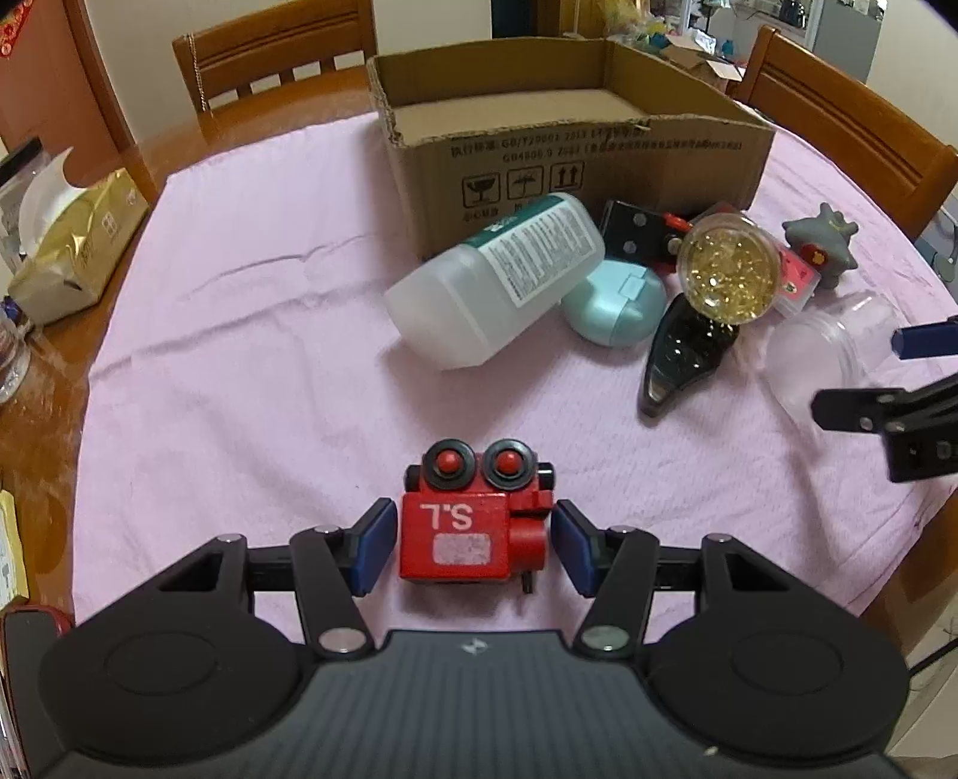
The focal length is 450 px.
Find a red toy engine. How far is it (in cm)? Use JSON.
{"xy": [473, 512], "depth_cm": 13.7}
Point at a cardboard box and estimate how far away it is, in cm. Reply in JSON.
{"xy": [464, 158], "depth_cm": 19.2}
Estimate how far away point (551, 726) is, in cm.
4.3
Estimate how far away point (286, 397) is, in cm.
20.0
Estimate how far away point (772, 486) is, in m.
0.17
